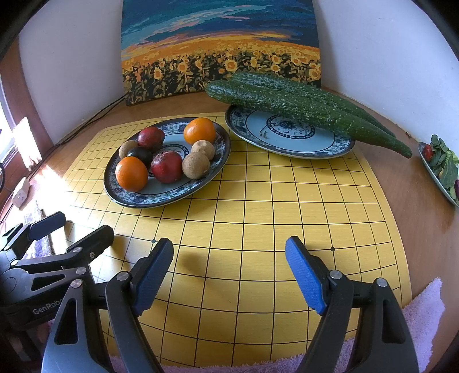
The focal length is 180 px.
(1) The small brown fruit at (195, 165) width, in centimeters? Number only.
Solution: 2.4
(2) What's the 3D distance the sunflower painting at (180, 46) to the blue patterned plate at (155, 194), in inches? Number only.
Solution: 14.6
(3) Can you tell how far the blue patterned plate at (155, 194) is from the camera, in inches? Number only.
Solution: 6.1
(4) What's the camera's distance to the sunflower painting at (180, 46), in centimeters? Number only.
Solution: 29.3
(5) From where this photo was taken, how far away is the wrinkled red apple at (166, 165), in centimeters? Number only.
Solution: 14.5
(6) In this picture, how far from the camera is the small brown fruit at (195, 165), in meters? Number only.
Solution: 0.146
